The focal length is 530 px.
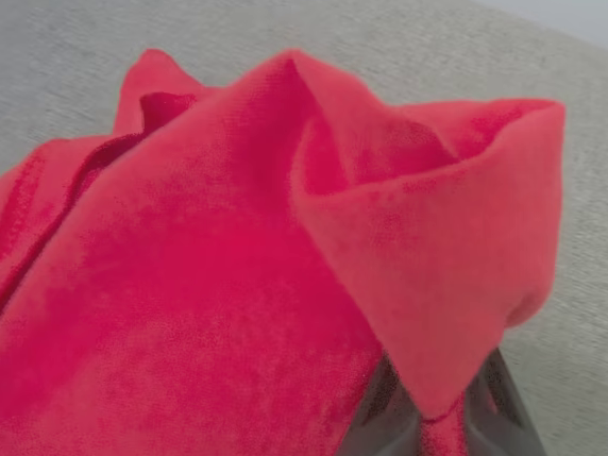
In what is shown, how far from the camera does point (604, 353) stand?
17.8cm

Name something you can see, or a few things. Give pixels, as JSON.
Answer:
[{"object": "fabric", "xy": [181, 317]}]

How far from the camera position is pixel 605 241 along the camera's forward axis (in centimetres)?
20.0

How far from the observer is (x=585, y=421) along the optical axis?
169mm

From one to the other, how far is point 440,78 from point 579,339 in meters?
0.137

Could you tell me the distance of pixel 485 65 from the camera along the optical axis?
251mm

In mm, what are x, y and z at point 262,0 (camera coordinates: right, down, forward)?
(-20, -114, 280)

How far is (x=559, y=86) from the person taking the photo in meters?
0.244

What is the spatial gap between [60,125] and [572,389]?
23.2 cm

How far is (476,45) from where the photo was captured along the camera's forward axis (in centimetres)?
25.9

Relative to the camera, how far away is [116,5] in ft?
0.925

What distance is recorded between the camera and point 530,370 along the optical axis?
17.8 centimetres

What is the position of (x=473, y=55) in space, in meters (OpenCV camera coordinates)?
(0.084, -0.087, 0.255)
